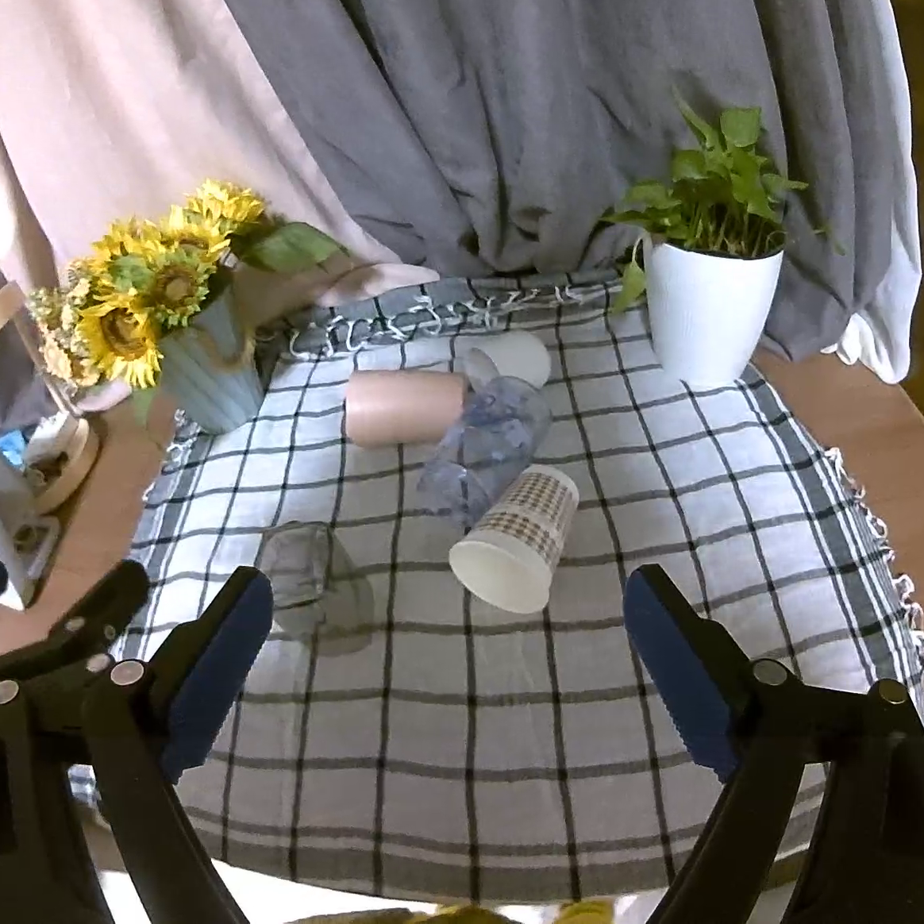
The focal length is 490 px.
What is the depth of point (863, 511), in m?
0.30
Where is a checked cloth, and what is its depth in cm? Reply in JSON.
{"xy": [446, 746], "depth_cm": 27.3}
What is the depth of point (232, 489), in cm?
47.7
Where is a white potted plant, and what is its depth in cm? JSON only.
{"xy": [710, 252], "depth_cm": 34.1}
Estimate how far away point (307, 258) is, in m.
0.49
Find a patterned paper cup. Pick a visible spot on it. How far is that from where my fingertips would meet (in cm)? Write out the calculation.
Where the fingertips would meet: at (449, 571), depth ~ 12.9 cm
Patterned paper cup: at (508, 560), depth ~ 29.5 cm
Ahead = object depth - fingertip depth = 29.5 - 12.9 = 16.6 cm
Right of the fingertips ~ 3.8 cm
Down from the fingertips ~ 4.0 cm
Straight-line distance = sqrt(ahead**2 + right**2 + down**2) = sqrt(16.6**2 + 3.8**2 + 4.0**2) = 17.5 cm
